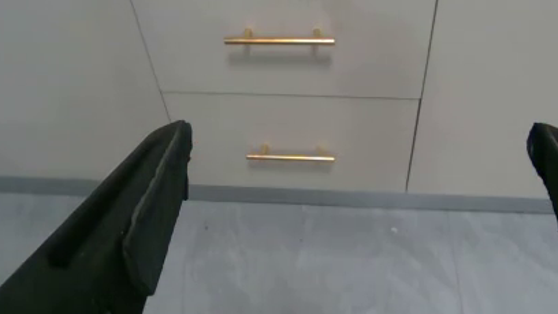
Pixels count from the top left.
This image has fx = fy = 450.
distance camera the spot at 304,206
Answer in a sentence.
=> As far as I can tell, the spot at 304,206 is 92.9 cm from the camera.
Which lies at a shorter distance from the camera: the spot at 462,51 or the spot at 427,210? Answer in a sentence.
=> Between the spot at 462,51 and the spot at 427,210, the one that comes first in depth is the spot at 462,51.
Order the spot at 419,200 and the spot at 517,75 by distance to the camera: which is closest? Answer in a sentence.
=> In this photo, of the spot at 419,200 and the spot at 517,75, the one closer to the camera is the spot at 517,75.
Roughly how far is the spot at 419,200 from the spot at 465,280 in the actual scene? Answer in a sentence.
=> A straight line from the spot at 419,200 to the spot at 465,280 would be 18.4 cm long.
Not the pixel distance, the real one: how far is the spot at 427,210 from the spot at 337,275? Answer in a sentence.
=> Between the spot at 427,210 and the spot at 337,275, the distance is 23.1 cm.
